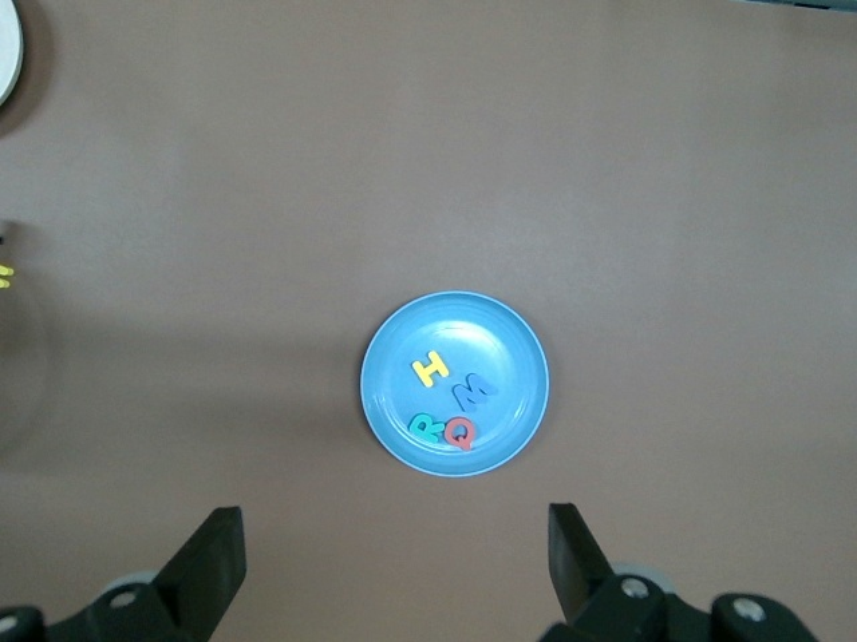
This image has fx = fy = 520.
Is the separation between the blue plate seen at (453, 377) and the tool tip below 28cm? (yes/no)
No.

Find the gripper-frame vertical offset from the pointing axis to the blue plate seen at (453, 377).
Down by 4.5cm.

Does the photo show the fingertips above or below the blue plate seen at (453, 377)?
Below.

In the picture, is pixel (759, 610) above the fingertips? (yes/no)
No.

